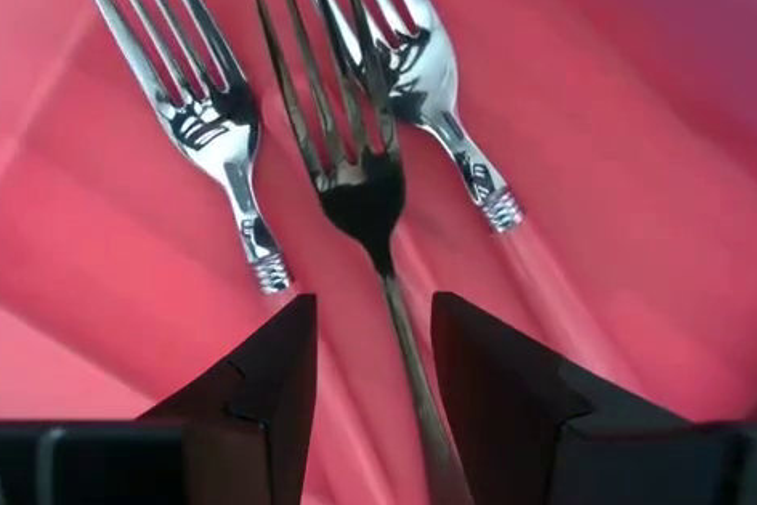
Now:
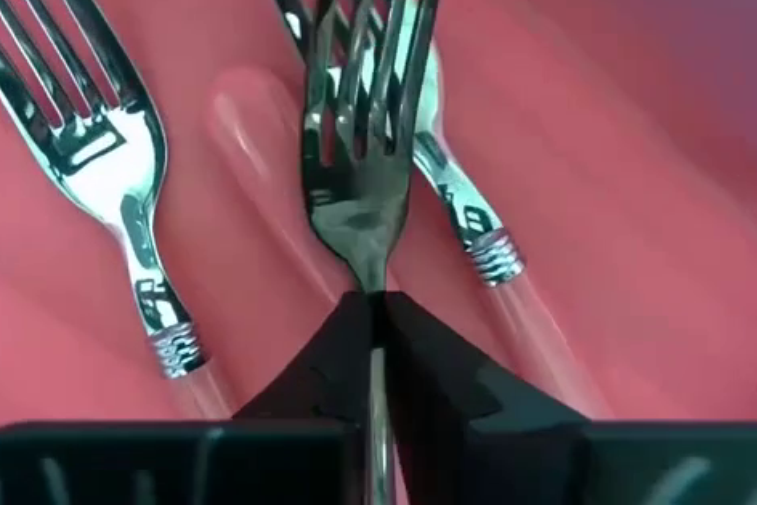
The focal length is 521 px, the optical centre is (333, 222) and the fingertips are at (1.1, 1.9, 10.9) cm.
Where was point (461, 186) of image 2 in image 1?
[474, 153]
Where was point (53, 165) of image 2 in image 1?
[178, 138]
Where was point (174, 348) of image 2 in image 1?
[267, 272]
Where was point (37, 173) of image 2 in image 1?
[168, 143]
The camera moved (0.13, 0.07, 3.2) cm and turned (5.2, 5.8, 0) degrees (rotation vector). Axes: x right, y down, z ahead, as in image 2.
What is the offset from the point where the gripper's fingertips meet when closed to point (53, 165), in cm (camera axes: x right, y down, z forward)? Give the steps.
Same point in image 1: (178, 138)
Lens distortion: small
Without the rotation = (178, 138) rotated by (-5.2, -5.8, 0) degrees = (121, 184)
Disparity in x = 121 - 53 = 68 px
Pixels from centre = 121 - 333 = -212 px
Depth = (focal length * move right - pixels from centre * move ahead) / disparity = (521 * 0.13 - (-212) * 3.2) / 68 = (67.73 - (-678.4)) / 68 = 746.13 / 68 = 11.0 cm
Right of the camera = (x - centre x) * depth / focal length = (53 - 333) * 11.0 / 521 = -5.9 cm
Down from the camera = (y - centre y) * depth / focal length = (165 - 222) * 11.0 / 521 = -1.2 cm
From the fingertips = (right, down, depth) - fingertips = (-5.9, -1.2, 11.0) - (1.1, 1.9, 10.9) = (-7.0, -3.1, 0.1) cm
If I closed now, would that point be between the fingertips? no
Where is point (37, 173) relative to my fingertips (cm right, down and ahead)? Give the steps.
Same point in image 1: (168, 143)
Lens distortion: small
Without the rotation = (168, 143) rotated by (-5.2, -5.8, 0) degrees = (110, 189)
Disparity in x = 110 - 37 = 73 px
Pixels from centre = 110 - 333 = -223 px
Depth = (focal length * move right - pixels from centre * move ahead) / disparity = (521 * 0.13 - (-223) * 3.2) / 73 = (67.73 - (-713.6)) / 73 = 781.33 / 73 = 10.7 cm
Right of the camera = (x - centre x) * depth / focal length = (37 - 333) * 10.7 / 521 = -6.1 cm
Down from the camera = (y - centre y) * depth / focal length = (173 - 222) * 10.7 / 521 = -1.0 cm
From the fingertips = (right, down, depth) - fingertips = (-6.1, -1.0, 10.7) - (1.1, 1.9, 10.9) = (-7.2, -2.9, -0.2) cm
If I closed now, would that point be between the fingertips? no
